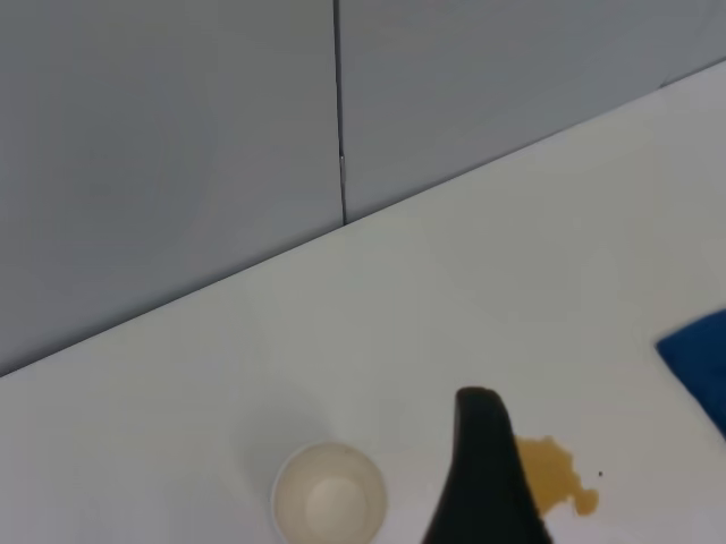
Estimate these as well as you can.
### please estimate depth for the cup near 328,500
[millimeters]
About 639 millimeters.

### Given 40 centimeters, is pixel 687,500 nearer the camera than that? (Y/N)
N

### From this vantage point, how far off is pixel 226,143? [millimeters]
I'd say 544 millimeters.

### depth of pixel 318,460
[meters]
0.652 meters or so.

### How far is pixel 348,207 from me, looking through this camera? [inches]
It's about 29.0 inches away.

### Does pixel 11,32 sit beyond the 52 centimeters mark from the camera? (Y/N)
N

